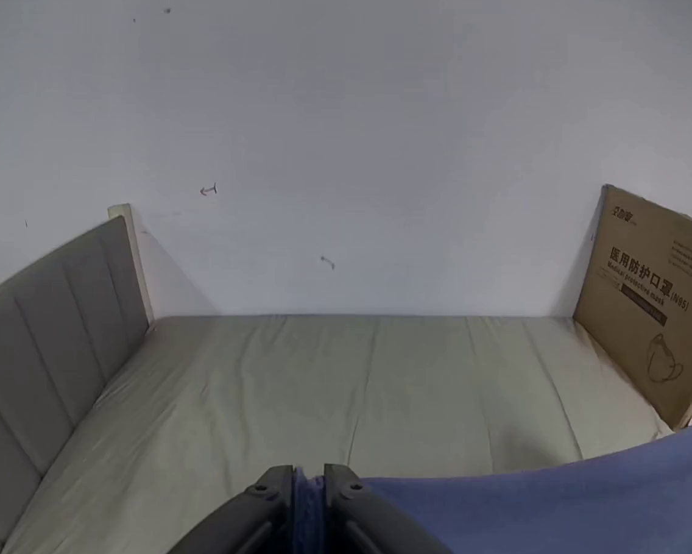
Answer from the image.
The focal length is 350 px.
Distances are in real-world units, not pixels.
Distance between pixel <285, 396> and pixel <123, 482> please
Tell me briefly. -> Estimated: 14.9 inches.
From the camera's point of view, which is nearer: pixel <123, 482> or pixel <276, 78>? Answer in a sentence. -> That's pixel <123, 482>.
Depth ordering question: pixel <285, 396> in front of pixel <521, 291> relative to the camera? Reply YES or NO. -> YES
